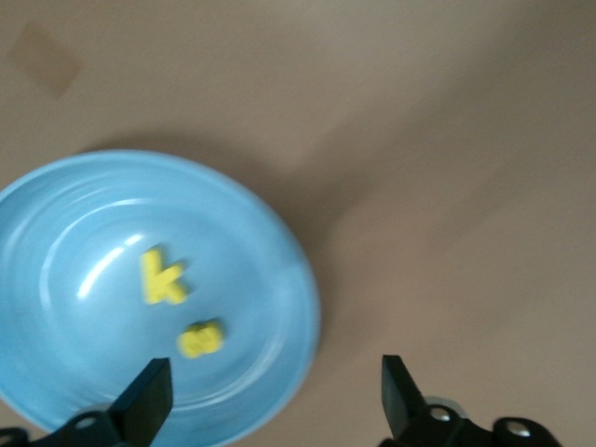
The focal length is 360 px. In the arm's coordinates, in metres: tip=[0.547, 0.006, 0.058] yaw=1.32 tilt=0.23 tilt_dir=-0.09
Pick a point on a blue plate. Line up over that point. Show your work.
Blue plate: at (140, 256)
Spot straight below the gripper: (280, 300)
Gap right in the picture ≈ -0.081 m
Gap up in the picture ≈ 0.030 m
Picture right, in the arm's axes = (cos(yaw), sin(yaw)) = (cos(1.32), sin(1.32)) = (0.248, 0.969)
Picture up, in the arm's axes = (-sin(yaw), cos(yaw)) = (-0.969, 0.248)
Move = gap right · picture right + gap up · picture up = -0.081 · (0.248, 0.969) + 0.030 · (-0.969, 0.248) = (-0.049, -0.071) m
Goal = tip + move = (0.547, 0.006) + (-0.049, -0.071) = (0.498, -0.065) m
Distance to move = √((-0.049)² + (-0.071)²) = 0.086 m
Lined up before the move (within 0.02 m)? 0.086 ≥ 0.02, so no
